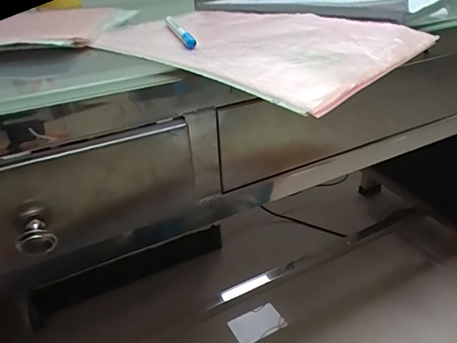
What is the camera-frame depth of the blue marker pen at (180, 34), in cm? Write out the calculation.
Edges: (165, 18), (195, 47)
True span across the view ~ 4.3 cm
Span in pixels = sqrt((195 - 165)**2 + (47 - 18)**2) = 42 px
Focal length ~ 390 px
Depth = focal length * true span / span in pixels = 390 * 4.3 / 42 = 39.9 cm
